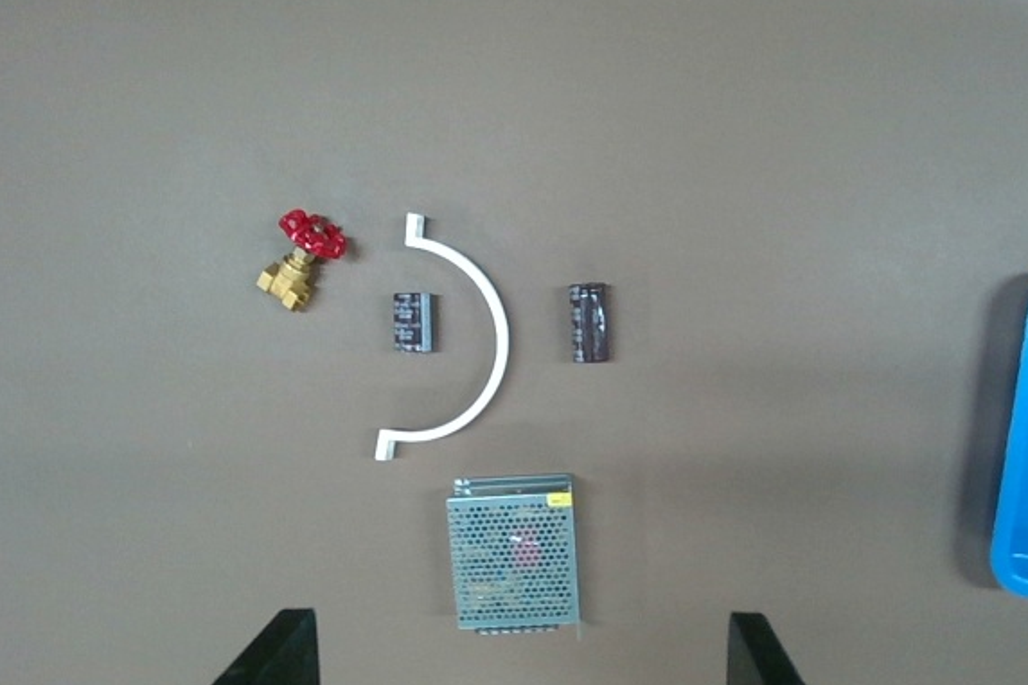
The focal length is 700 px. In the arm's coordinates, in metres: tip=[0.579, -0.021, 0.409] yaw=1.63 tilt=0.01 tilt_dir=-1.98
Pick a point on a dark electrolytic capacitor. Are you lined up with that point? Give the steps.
Dark electrolytic capacitor: pixel (586, 297)
Spot straight below the gripper: (560, 421)
Gap right in the image: about 0.023 m
Gap up in the image: about 0.101 m
Image right, in the arm's axes = (cos(yaw), sin(yaw)) = (cos(1.63), sin(1.63)) = (-0.059, 0.998)
Image up, in the arm's axes = (-sin(yaw), cos(yaw)) = (-0.998, -0.059)
Move = gap right * image right + gap up * image up = 0.023 * (-0.059, 0.998) + 0.101 * (-0.998, -0.059) = (-0.102, 0.017) m
New position = tip + move = (0.579, -0.021) + (-0.102, 0.017) = (0.477, -0.004) m
Distance to move = sqrt((-0.102)^2 + 0.017^2) = 0.103 m
Lined up (within 0.02 m)? 0.103 >= 0.02, so no
